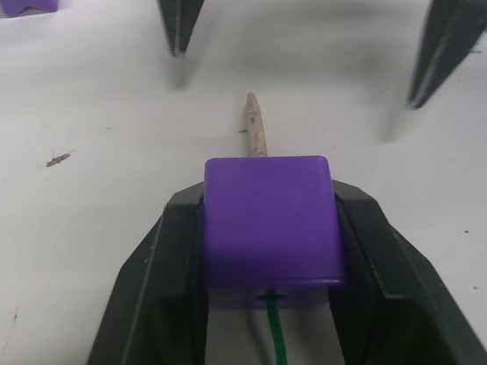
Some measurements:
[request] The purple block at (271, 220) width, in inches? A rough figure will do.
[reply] 1 inch
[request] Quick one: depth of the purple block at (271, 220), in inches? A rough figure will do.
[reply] 3 inches
